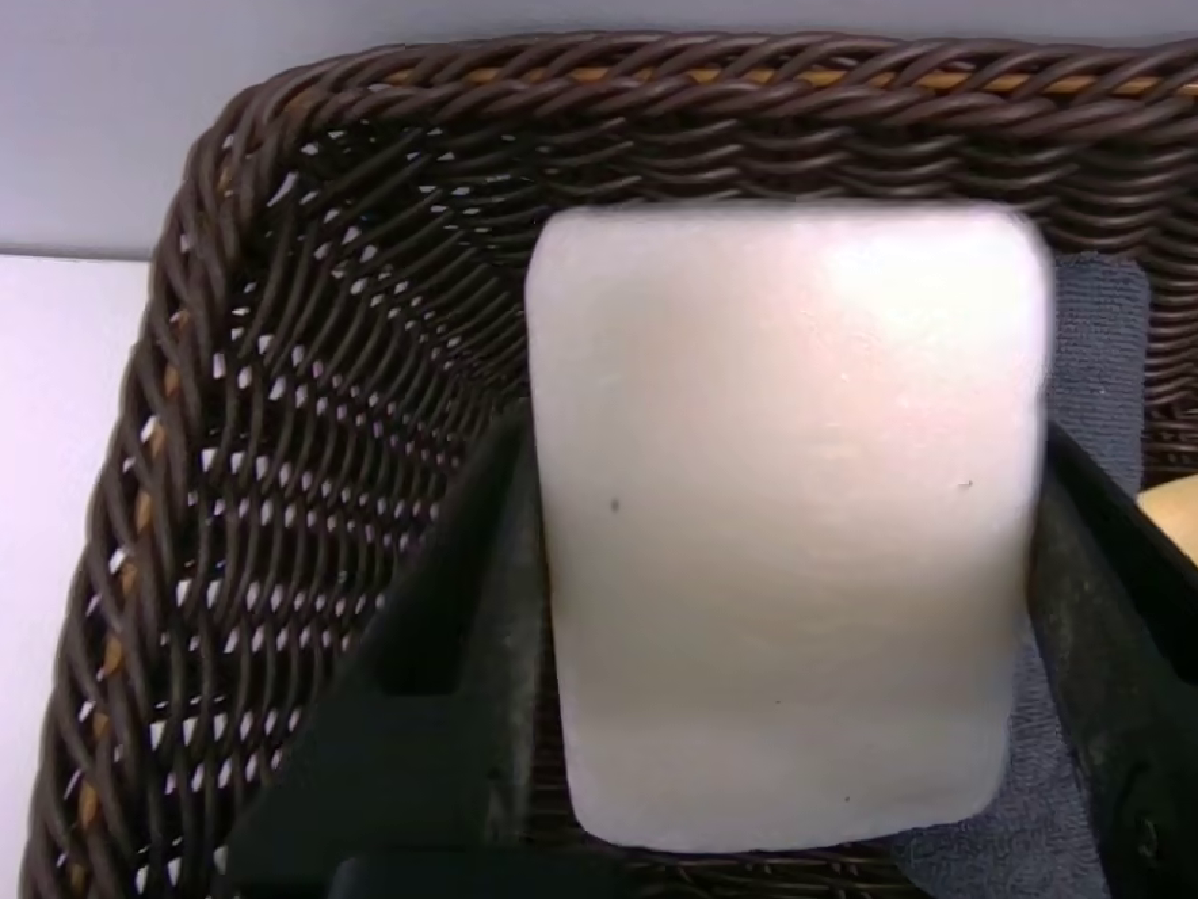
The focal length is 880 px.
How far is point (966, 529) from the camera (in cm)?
10.8
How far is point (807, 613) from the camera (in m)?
0.110
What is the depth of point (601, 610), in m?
0.112
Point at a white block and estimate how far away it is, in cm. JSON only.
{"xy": [790, 351], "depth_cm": 10.3}
